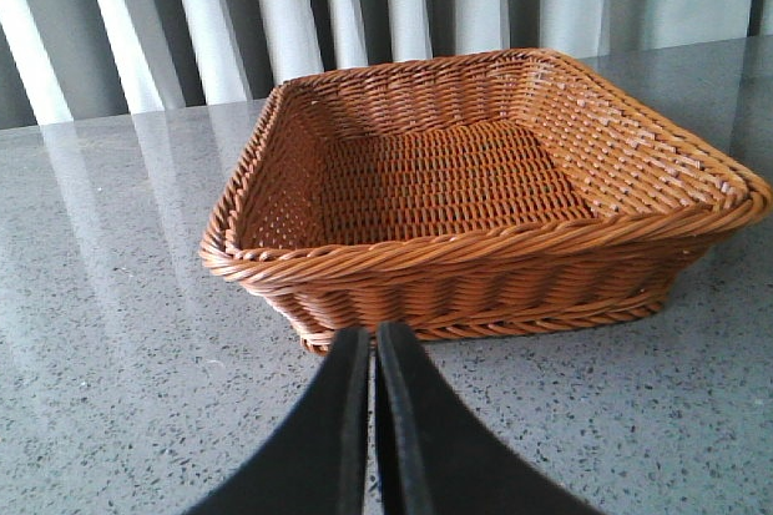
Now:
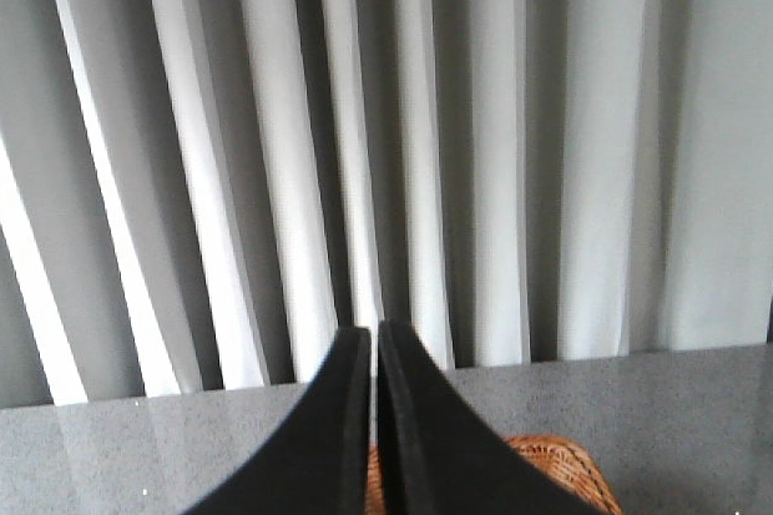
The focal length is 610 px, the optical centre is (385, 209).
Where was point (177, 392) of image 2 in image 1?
[161, 108]
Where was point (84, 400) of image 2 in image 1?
[69, 120]
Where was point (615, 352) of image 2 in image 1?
[595, 51]
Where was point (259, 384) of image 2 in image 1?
[242, 99]
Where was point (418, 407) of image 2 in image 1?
on the gripper
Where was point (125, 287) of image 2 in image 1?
out of view
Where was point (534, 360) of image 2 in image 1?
hidden
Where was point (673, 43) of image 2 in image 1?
out of view
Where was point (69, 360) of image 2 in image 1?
[48, 73]
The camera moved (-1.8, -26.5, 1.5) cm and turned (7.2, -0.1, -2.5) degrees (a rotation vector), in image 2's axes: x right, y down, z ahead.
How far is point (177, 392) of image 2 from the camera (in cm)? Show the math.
In image 1: (161, 108)
Lens distortion: small
With the camera's turn undone = (161, 108) rotated by (-7.2, 0.1, 2.5) degrees = (168, 176)
Disparity in y = 176 − 392 = -216 px
Pixels from centre = 176 − 209 = -33 px
Depth = (focal length × move down − pixels from centre × move ahead) / disparity = (610 × (-26.5) − (-33) × 1.5) / (-216) = (-16165 − (-49.5)) / (-216) = -16115.5 / (-216) = 74.6 cm
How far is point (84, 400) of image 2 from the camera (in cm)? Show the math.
In image 1: (69, 120)
Lens distortion: small
With the camera's turn undone = (69, 120) rotated by (-7.2, 0.1, 2.5) degrees = (76, 184)
Disparity in y = 184 − 400 = -216 px
Pixels from centre = 184 − 209 = -25 px
Depth = (focal length × move down − pixels from centre × move ahead) / disparity = (610 × (-26.5) − (-25) × 1.5) / (-216) = (-16165 − (-37.5)) / (-216) = -16127.5 / (-216) = 74.7 cm
